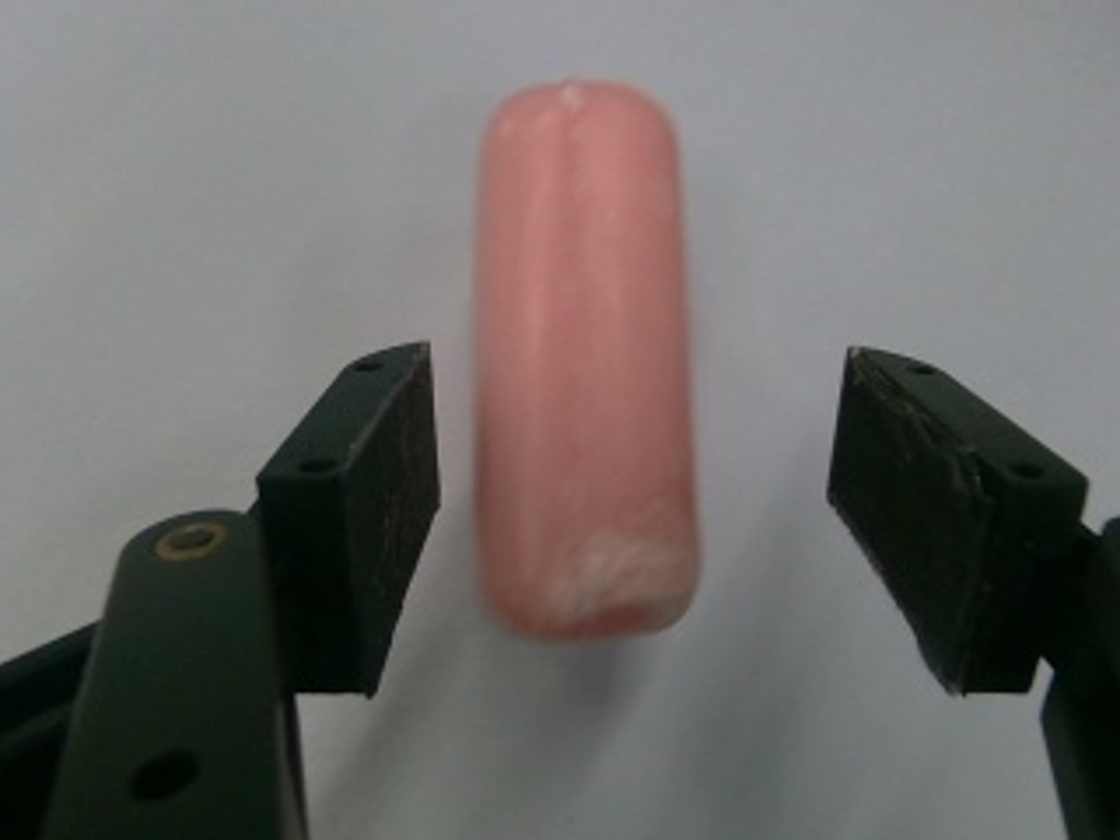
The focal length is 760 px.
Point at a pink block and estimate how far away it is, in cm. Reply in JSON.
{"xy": [586, 477], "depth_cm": 9.4}
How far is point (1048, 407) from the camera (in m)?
0.17
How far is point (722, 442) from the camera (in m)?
0.15
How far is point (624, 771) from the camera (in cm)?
13.9
